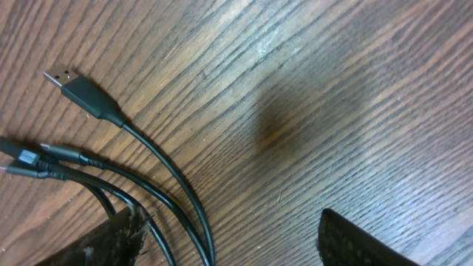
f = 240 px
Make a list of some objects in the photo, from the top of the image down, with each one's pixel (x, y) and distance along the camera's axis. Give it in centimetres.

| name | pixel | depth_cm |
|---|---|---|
| black USB cable | [76, 87] | 13.9 |
| black USB cable | [16, 167] | 15.2 |

